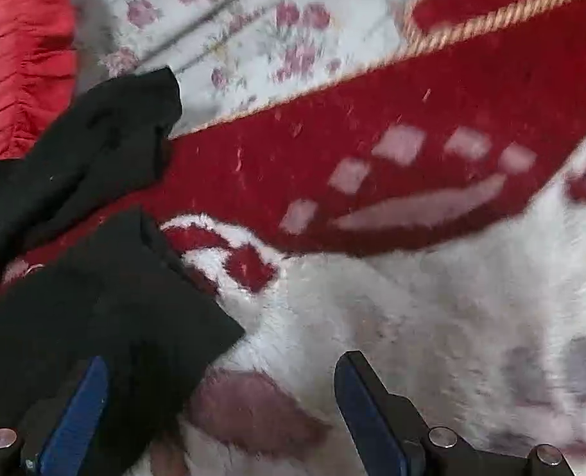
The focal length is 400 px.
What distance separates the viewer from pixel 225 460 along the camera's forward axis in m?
0.12

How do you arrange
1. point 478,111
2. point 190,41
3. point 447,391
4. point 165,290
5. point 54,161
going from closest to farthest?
1. point 447,391
2. point 165,290
3. point 478,111
4. point 54,161
5. point 190,41

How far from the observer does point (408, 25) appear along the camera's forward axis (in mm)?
292

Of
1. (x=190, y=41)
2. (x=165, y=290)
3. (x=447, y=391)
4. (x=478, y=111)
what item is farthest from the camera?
(x=190, y=41)

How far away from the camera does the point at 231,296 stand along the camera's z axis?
0.16 metres

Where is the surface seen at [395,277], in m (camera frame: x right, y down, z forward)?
(0.038, 0.014, 0.144)

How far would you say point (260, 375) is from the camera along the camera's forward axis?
13.9cm

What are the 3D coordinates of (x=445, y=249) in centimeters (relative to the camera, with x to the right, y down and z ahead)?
(5.8, 0.4, 14.2)

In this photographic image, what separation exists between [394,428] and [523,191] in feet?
0.41

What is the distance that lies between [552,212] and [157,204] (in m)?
0.20

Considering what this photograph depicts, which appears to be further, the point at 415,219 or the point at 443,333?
the point at 415,219

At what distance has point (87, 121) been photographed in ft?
0.76

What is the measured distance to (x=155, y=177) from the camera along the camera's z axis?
0.22m

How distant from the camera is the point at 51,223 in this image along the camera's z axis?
0.21 m

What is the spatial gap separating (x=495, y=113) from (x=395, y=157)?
0.07 m

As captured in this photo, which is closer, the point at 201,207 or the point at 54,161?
the point at 201,207

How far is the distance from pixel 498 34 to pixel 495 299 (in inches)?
6.98

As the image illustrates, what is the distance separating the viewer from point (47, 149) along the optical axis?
0.726 ft

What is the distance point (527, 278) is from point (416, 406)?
0.07 m

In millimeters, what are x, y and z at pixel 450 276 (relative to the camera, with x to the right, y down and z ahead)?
(57, 13, 135)

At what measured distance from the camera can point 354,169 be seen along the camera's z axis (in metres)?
0.18

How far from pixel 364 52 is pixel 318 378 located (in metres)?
0.27

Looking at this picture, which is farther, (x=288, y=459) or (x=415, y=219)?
(x=415, y=219)
